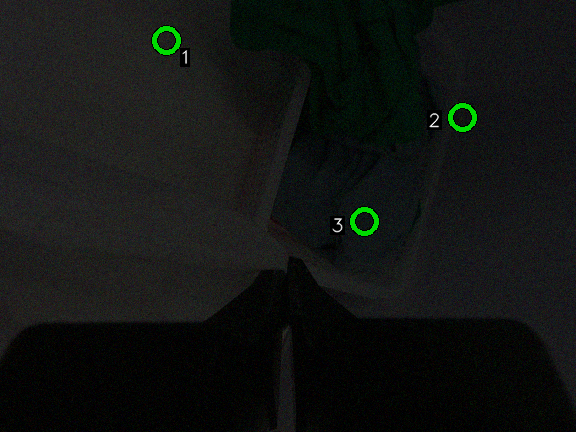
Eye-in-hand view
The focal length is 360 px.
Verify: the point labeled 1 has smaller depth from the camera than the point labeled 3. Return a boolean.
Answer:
True
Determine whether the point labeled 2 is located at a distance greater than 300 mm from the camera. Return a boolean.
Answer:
True
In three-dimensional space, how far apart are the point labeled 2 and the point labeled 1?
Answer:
About 428 mm
